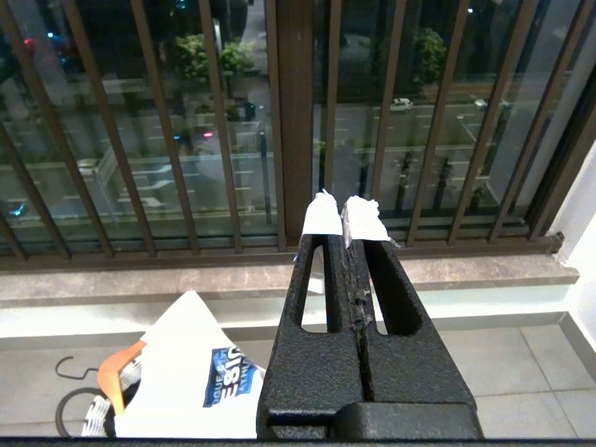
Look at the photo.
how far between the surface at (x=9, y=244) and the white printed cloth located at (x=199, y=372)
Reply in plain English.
Just about 0.681 meters.
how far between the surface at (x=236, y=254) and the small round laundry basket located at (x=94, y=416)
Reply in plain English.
Just about 0.516 meters.
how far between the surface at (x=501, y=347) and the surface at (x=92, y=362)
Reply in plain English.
Just about 1.306 meters.
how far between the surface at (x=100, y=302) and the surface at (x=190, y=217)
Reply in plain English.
Just about 0.366 meters.
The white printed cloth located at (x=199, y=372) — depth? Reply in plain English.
0.904 meters from the camera.
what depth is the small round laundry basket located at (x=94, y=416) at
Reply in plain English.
0.864 meters.
